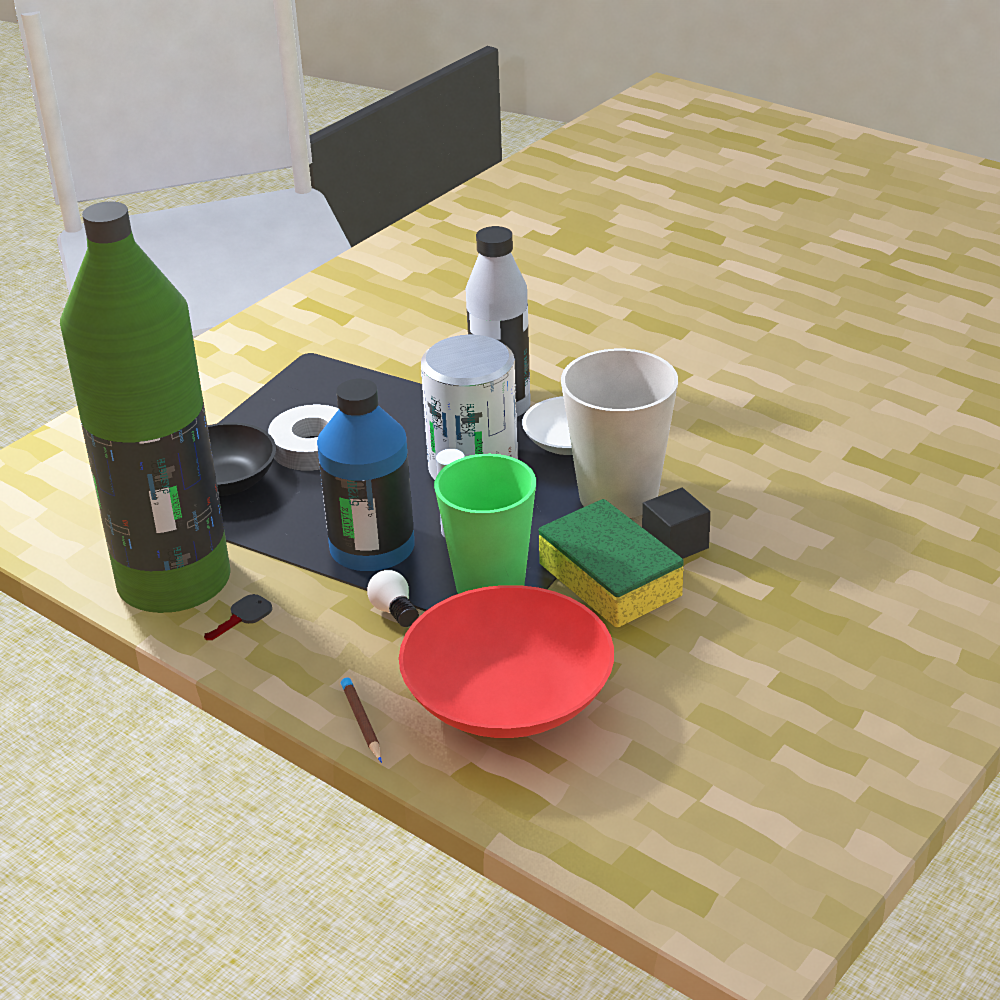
Q: How far does the bulb near [392, 596] lie from the point of view of this shot in metres? Round it.
A: 1.3
Q: What's the camera depth reading for the bowl near [506, 660] in metres? Round it.
A: 1.2
Q: i need the depth for the cup near [488, 533]
Give it in metres. Round it.
A: 1.2
Q: For point [314, 214] and the sponge near [611, 562], which is farther from the camera?
A: point [314, 214]
Q: What's the distance from my viewpoint to point [619, 566] in metres? Round it.
A: 1.3
Q: Which object, point [385, 459] or point [400, 75], has more distance to the camera?
A: point [400, 75]
Q: How distant is the sponge near [611, 562] from the cup near [488, 533] in metres? Round it.
A: 0.1
Q: What is the distance between the camera and point [565, 664] in metres? Round it.
A: 1.2
